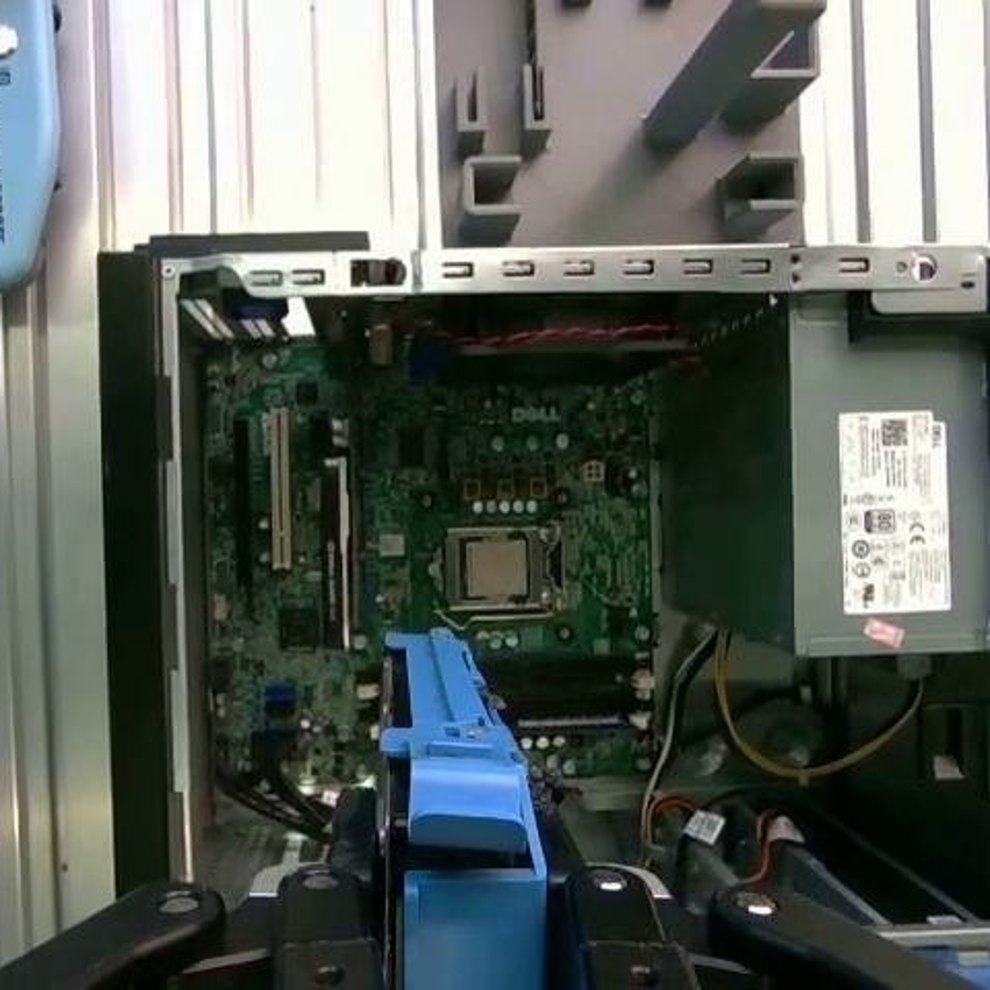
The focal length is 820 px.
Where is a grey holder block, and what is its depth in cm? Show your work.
Pixel: (757, 194)
Edges: (716, 198), (801, 198)
Size in pixels = 801 - 716 = 85 px
Physical size: about 4.5 cm
Distance from the camera = focal length * physical size / size in pixels = 820 * 4.5 / 85 = 43.4 cm
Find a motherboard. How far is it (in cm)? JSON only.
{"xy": [382, 500], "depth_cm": 44.7}
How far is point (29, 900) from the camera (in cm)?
46.0
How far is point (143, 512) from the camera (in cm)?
29.0
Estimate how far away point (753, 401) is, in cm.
34.3
